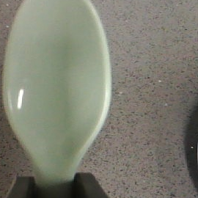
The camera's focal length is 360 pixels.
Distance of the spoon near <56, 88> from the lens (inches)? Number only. 5
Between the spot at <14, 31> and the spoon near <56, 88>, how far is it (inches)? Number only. 1
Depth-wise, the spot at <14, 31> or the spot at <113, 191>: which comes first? spot at <14, 31>
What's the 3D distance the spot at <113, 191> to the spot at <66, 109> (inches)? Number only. 12
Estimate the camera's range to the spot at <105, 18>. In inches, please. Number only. 20
